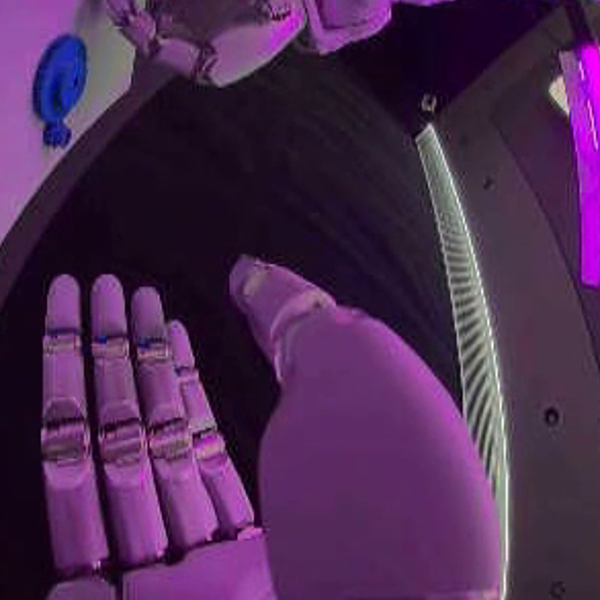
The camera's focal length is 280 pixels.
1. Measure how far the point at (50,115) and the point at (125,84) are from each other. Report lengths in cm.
15.9 cm
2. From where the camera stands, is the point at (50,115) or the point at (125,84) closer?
the point at (50,115)
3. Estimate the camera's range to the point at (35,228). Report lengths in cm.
20.3 cm
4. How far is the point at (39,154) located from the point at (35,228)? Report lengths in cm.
6.8 cm
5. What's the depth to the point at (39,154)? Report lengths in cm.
17.2 cm
